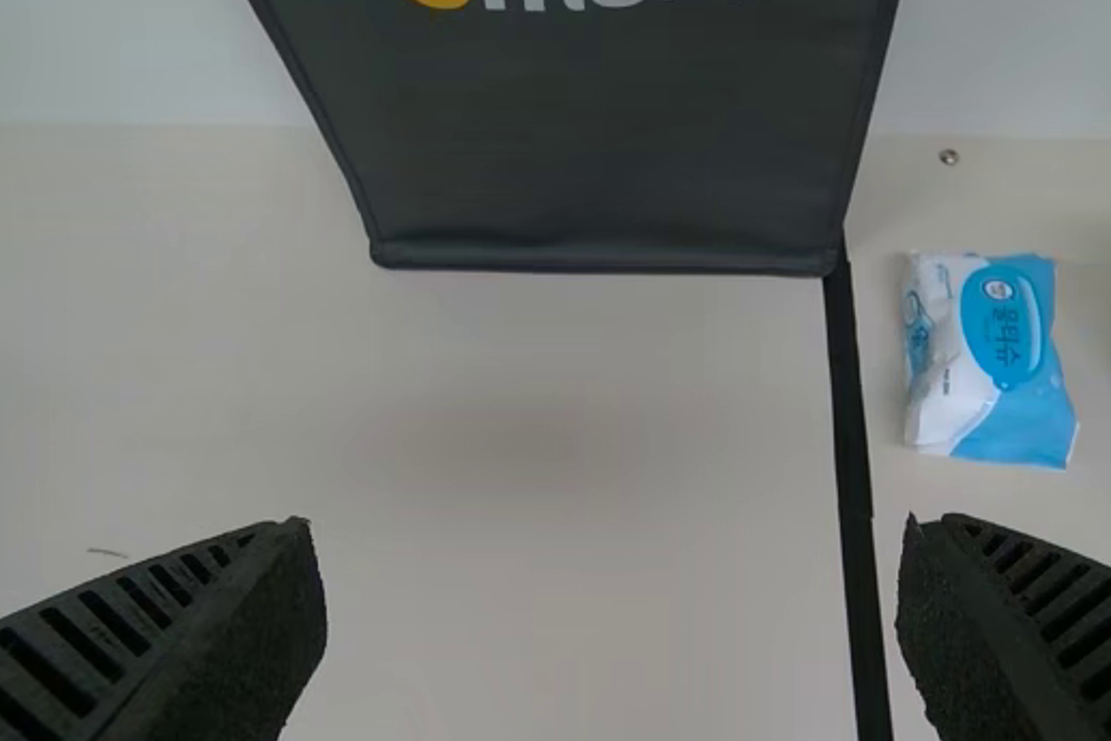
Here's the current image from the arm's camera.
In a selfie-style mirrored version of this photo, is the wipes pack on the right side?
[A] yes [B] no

B

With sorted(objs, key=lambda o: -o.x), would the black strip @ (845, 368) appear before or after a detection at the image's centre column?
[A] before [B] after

A

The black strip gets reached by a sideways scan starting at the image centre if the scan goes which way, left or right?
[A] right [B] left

A

